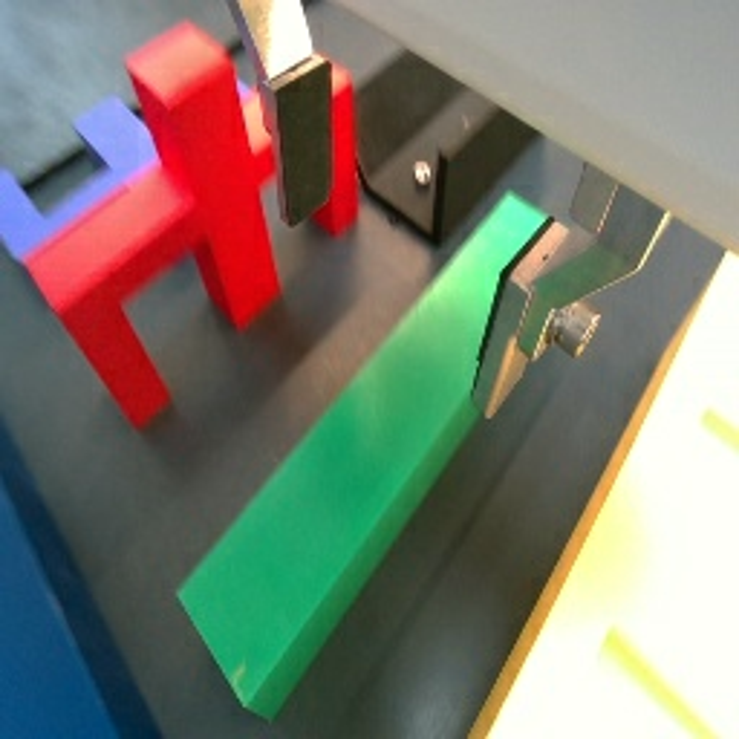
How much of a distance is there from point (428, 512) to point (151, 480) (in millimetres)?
127

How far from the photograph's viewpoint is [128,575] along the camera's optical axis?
18.8 centimetres

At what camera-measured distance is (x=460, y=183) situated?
0.811 feet

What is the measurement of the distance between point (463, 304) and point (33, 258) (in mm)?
176

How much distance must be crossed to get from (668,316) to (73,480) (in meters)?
0.30

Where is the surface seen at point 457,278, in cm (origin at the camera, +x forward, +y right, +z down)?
(20.4, 4.4, -3.2)

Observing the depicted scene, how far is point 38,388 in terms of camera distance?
0.23 meters

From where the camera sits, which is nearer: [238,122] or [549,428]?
[238,122]

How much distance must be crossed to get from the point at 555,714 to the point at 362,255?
197 mm

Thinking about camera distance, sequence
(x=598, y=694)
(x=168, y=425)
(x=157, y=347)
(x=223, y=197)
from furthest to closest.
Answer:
(x=157, y=347)
(x=168, y=425)
(x=223, y=197)
(x=598, y=694)

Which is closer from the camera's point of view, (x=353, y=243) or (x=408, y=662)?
(x=408, y=662)

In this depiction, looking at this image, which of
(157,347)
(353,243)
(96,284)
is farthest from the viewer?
(353,243)

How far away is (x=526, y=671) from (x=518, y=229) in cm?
15.1

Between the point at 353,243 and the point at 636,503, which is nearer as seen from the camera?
the point at 636,503

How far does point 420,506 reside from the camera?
0.645 feet

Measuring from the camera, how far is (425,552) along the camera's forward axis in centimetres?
18.8

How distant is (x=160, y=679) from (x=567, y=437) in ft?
0.62

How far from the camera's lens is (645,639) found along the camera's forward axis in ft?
0.40

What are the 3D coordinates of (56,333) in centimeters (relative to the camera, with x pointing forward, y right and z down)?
(24.9, -16.9, -1.6)

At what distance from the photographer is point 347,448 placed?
0.556ft

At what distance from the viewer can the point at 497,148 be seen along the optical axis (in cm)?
26.5

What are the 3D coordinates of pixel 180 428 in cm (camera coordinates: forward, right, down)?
(21.9, -8.8, 2.0)

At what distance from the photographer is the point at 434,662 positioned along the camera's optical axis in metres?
0.17
